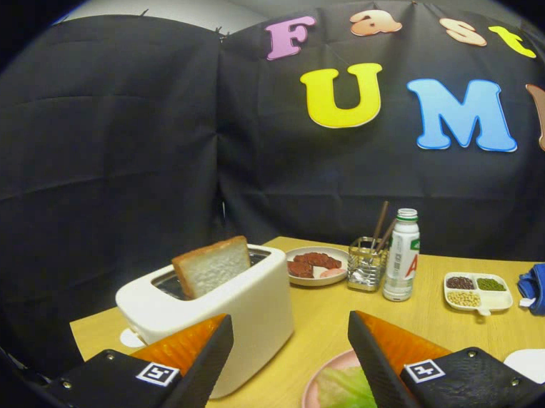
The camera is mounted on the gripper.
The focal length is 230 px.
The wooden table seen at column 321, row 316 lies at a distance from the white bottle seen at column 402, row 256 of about 196 millimetres.
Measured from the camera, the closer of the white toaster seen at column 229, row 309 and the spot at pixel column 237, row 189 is the white toaster seen at column 229, row 309.
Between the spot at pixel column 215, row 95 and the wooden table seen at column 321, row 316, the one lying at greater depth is the spot at pixel column 215, row 95.
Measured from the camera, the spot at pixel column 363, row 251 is 461 millimetres away.
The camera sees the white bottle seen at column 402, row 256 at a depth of 366 millimetres.
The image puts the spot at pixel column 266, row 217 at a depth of 1013 millimetres.
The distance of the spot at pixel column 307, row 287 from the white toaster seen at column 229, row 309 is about 337 millimetres.
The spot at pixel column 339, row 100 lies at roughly 765 millimetres from the camera.
